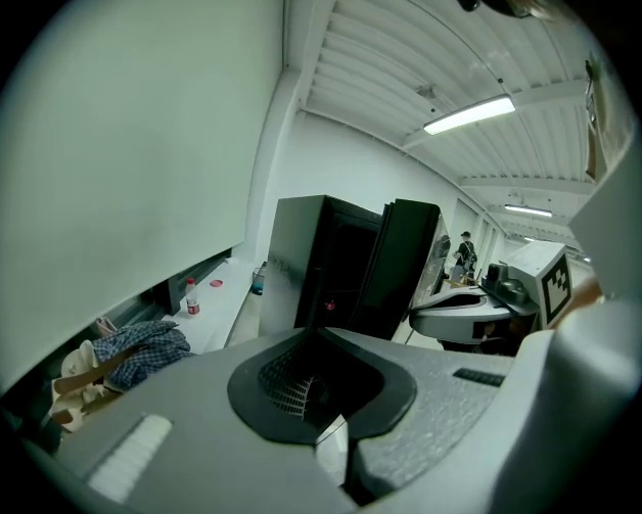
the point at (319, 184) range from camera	242.8 centimeters.
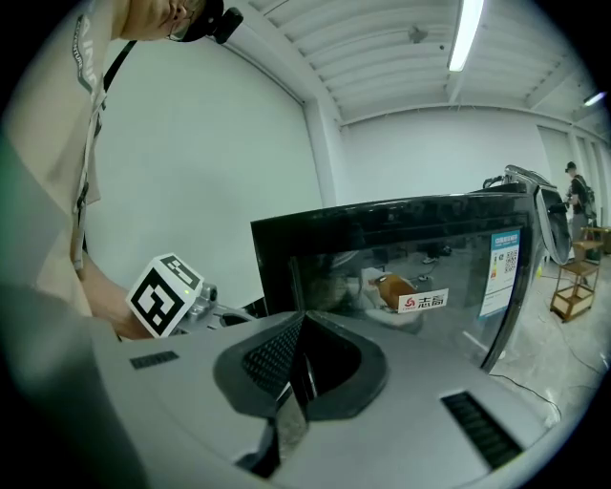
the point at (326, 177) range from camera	146.6 centimeters.
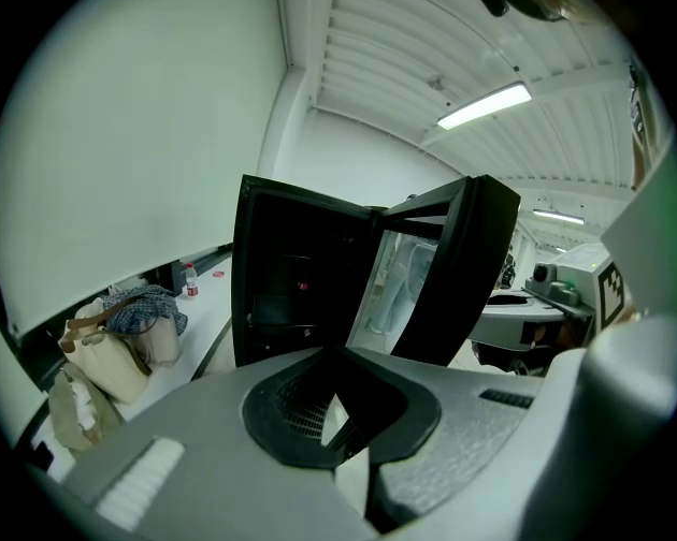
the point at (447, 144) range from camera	212.4 centimeters.
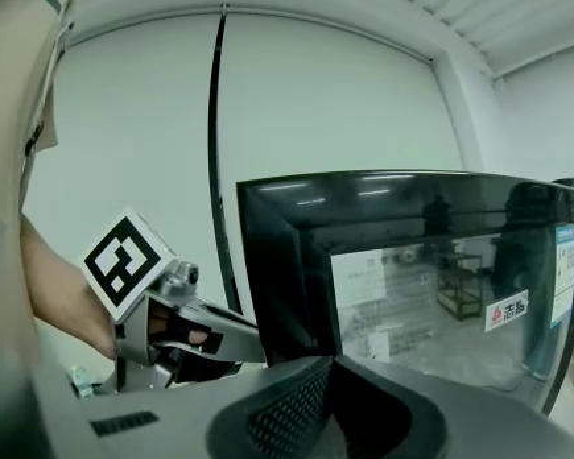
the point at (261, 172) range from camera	99.5 centimeters.
